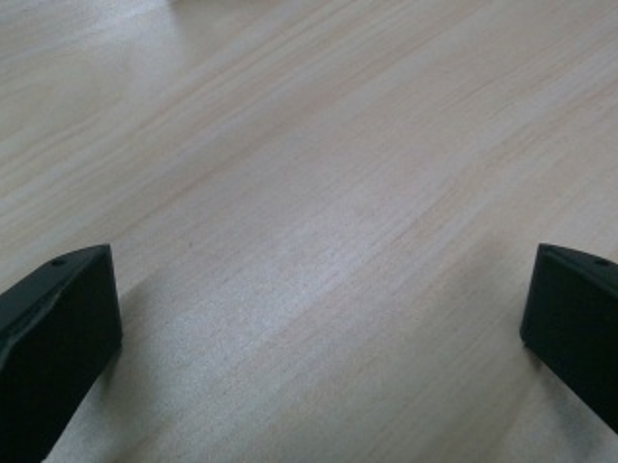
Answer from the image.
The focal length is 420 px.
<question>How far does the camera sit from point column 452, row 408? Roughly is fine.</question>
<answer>122 millimeters</answer>
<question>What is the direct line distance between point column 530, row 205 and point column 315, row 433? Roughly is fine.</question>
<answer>108 millimeters</answer>
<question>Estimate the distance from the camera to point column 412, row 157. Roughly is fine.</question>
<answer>161 millimeters</answer>
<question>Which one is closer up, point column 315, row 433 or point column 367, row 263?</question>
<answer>Point column 315, row 433</answer>
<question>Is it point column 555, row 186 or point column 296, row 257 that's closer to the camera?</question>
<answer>Point column 296, row 257</answer>
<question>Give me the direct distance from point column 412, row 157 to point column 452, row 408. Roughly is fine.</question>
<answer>87 millimeters</answer>
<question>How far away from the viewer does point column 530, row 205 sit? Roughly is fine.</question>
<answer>155 millimeters</answer>
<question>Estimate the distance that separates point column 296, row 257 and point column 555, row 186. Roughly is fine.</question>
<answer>100 millimeters</answer>
